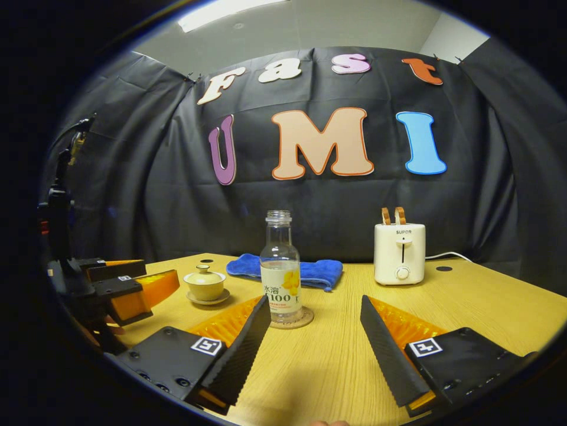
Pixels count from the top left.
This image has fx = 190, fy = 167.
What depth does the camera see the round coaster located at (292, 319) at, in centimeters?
around 27.3 cm
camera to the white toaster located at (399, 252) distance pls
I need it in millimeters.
around 361 mm
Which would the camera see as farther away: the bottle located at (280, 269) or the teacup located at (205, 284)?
the teacup
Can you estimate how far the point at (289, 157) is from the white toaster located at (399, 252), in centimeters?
around 52.4 cm
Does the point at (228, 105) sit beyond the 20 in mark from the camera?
yes
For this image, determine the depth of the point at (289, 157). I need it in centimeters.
around 67.7 cm
